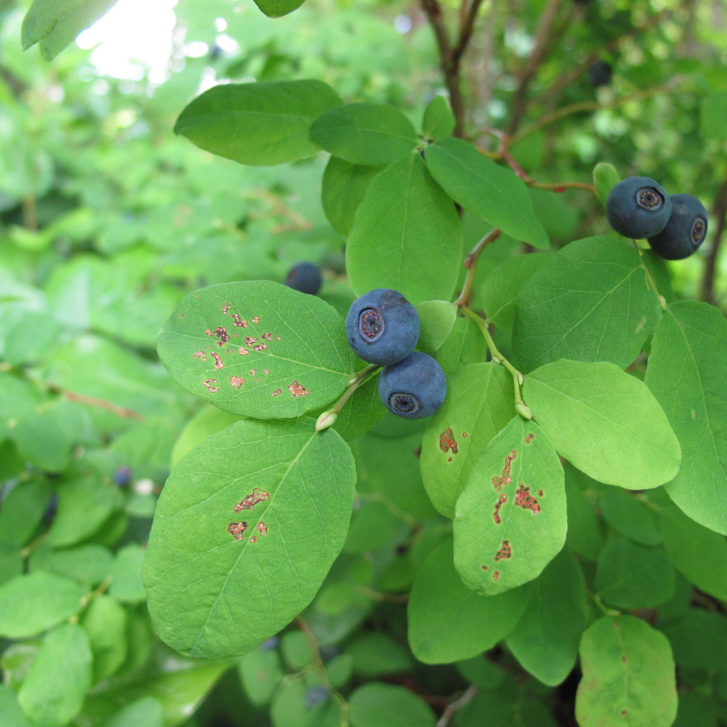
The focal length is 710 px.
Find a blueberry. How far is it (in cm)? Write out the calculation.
Position in the image: (382, 327)
Edges: (377, 288), (388, 364)
Apparent span = sqrt((388 - 377)^2 + (364 - 288)^2) = 77 px
Actual span: about 1.1 cm
Distance = focal length * actual span / apparent span = 710 * 1.1 / 77 = 10.1 cm
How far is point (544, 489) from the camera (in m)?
0.092
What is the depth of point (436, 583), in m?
0.137
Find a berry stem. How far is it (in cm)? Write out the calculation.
Position in the image: (501, 361)
Edges: (466, 305), (531, 417)
Apparent span = sqrt((531 - 466)^2 + (417 - 305)^2) = 129 px
Actual span: about 1.9 cm
Distance = focal length * actual span / apparent span = 710 * 1.9 / 129 = 10.5 cm
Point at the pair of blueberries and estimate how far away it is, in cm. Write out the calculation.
Position in the image: (396, 353)
Edges: (365, 293), (427, 416)
Apparent span = sqrt((427 - 365)^2 + (416 - 293)^2) = 138 px
Actual span: about 1.9 cm
Distance = focal length * actual span / apparent span = 710 * 1.9 / 138 = 9.8 cm
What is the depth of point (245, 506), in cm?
9.5
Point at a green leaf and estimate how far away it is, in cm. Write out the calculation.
Position in the image: (242, 554)
Edges: (172, 647), (312, 420)
Apparent span = sqrt((312 - 172)^2 + (647 - 420)^2) = 267 px
Actual span: about 3.5 cm
Distance = focal length * actual span / apparent span = 710 * 3.5 / 267 = 9.3 cm
